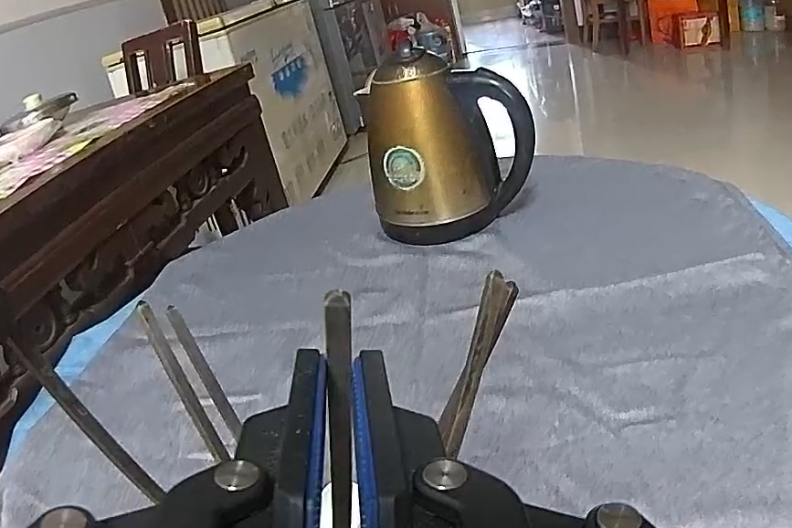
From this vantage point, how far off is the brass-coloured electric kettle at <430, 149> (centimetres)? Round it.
About 62 cm.

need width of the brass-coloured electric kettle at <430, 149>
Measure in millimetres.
About 195 mm.

